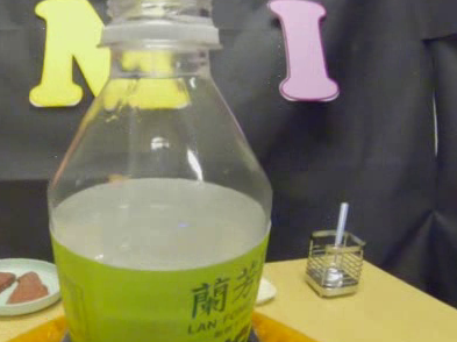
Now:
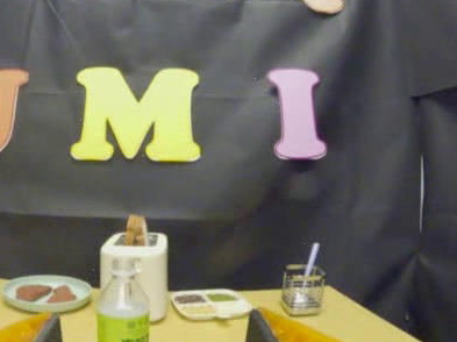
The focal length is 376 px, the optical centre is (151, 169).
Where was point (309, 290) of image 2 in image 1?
[343, 264]
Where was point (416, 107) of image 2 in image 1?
[428, 51]
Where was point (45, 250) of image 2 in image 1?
[7, 225]
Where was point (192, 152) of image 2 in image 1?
[180, 98]
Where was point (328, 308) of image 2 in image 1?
[365, 286]
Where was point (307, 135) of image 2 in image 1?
[316, 74]
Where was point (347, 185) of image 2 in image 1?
[358, 134]
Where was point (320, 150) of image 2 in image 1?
[332, 91]
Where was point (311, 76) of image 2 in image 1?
[316, 8]
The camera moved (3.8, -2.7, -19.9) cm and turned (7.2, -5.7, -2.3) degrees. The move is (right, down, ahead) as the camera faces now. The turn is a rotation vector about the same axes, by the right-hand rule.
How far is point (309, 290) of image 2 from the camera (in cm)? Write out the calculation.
Match in image 1: (343, 264)
Lens distortion: too large to triangulate
Depth ~ 67.3 cm
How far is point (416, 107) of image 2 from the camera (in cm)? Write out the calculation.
Match in image 1: (428, 51)
Lens distortion: too large to triangulate
Depth ~ 94.9 cm
